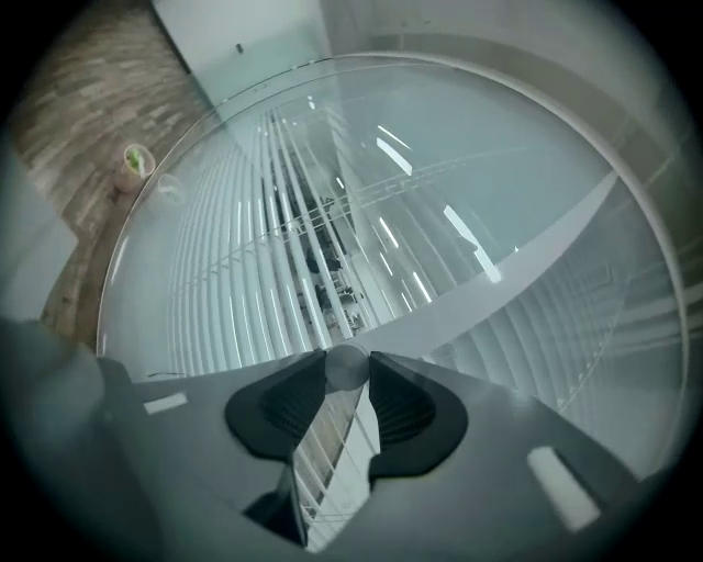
Input: Please tell me the depth of the surface at (349, 379) as seen from the camera. [cm]
Output: 10.8
Input: how far the small round knob at (347, 364) from the surface at (349, 379)
[cm]
Output: 1.1
Input: By how much does the camera's distance to the surface at (221, 251) exceed its distance to the small round knob at (347, 364)? [cm]
Output: 10.5
Input: I want to know how far the surface at (379, 361) is from the camera. [cm]
Output: 9.6
Input: Pick the nearer of the surface at (231, 355) and the surface at (249, 161).
Output: surface at (231, 355)
